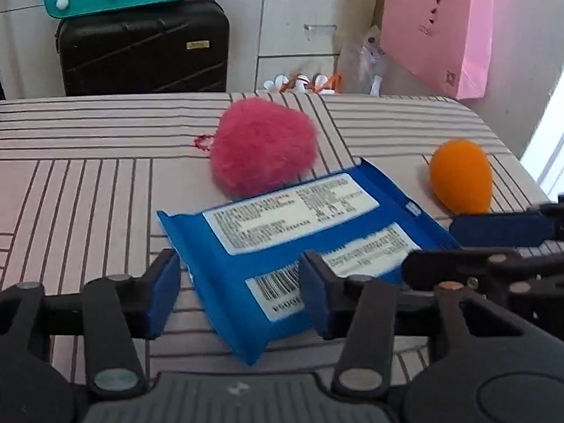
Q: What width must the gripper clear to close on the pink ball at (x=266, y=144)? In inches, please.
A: 2.3
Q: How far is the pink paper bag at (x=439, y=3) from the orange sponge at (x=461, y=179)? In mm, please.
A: 686
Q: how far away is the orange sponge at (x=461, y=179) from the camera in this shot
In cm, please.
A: 21.8
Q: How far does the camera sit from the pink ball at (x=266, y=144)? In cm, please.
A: 21.9
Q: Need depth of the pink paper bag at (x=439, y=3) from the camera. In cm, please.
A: 74.1
